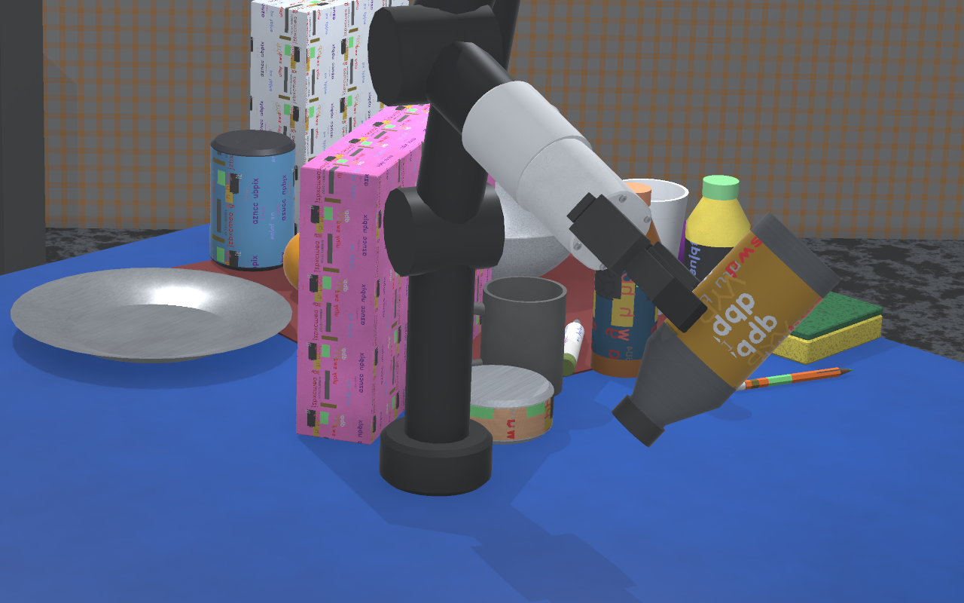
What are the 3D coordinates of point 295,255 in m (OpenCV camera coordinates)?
(-0.157, -0.038, 2.386)

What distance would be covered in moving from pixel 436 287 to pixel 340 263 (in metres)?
0.11

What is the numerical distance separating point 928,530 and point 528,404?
0.31 m

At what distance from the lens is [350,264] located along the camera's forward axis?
80.72 inches

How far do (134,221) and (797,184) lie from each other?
1.34 m

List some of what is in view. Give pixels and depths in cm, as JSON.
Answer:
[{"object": "can", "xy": [511, 402], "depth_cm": 209.4}, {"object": "mug", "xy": [523, 325], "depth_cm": 216.9}]

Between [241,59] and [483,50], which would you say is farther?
[241,59]

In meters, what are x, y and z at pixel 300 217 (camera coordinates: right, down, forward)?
(-0.131, -0.061, 2.051)

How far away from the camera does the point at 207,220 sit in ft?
18.67

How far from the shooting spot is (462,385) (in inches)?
78.79

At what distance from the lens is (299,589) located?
6.063 feet

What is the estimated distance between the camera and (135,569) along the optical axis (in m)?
1.87

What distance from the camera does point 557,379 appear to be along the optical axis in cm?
220.0

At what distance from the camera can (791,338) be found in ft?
7.54

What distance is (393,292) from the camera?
82.48 inches

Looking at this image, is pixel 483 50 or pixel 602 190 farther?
pixel 483 50

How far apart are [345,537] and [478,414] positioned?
0.20 m

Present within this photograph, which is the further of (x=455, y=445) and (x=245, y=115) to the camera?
(x=245, y=115)
